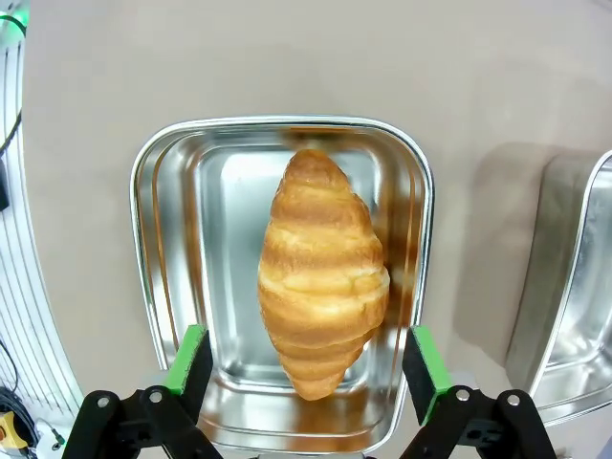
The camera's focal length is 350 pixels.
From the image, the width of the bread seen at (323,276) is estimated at 6 centimeters.
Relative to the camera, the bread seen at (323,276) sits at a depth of 16 centimeters.
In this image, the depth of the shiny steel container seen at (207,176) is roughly 19 centimeters.
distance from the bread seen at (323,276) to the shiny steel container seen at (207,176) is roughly 9 centimeters
